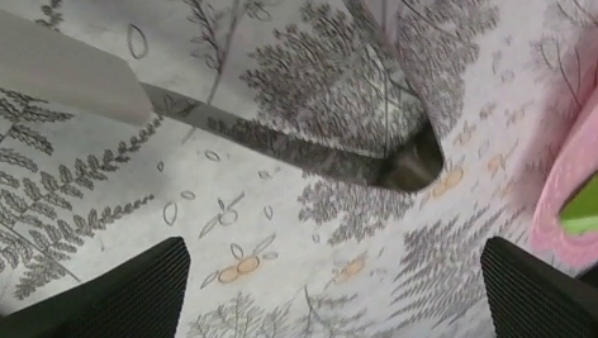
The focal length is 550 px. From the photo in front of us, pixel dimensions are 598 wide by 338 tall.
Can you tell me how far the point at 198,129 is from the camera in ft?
0.49

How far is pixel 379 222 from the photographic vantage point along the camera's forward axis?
0.752 feet

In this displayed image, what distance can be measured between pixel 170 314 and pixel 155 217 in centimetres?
4.1

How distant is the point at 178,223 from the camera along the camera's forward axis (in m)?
0.17

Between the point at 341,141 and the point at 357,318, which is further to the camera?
the point at 357,318

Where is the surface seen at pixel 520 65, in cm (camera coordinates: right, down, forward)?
(8.3, -3.9, 19.9)

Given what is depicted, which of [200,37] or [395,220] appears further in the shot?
[395,220]

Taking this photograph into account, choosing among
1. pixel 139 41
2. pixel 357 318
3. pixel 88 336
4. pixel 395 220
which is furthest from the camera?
pixel 357 318

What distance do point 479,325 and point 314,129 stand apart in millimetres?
305

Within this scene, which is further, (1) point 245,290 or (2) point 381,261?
(2) point 381,261

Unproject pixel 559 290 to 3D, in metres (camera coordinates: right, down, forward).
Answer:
(0.048, 0.022, 0.096)

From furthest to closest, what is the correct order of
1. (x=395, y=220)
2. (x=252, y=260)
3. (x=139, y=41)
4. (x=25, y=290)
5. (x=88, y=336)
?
1. (x=395, y=220)
2. (x=252, y=260)
3. (x=25, y=290)
4. (x=139, y=41)
5. (x=88, y=336)

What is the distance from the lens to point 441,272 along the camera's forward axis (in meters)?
0.30

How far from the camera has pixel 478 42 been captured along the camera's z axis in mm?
179

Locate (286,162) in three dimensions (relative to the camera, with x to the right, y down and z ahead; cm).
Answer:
(-0.3, -0.2, 17.7)

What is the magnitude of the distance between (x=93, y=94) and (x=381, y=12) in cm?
8.5

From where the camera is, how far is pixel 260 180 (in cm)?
17.6

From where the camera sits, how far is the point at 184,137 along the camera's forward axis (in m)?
0.15

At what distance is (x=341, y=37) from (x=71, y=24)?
0.07m

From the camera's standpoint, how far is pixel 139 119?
0.11 m

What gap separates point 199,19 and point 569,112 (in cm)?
18.6

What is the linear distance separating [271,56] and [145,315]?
7.1 centimetres

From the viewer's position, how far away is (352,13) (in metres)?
0.15
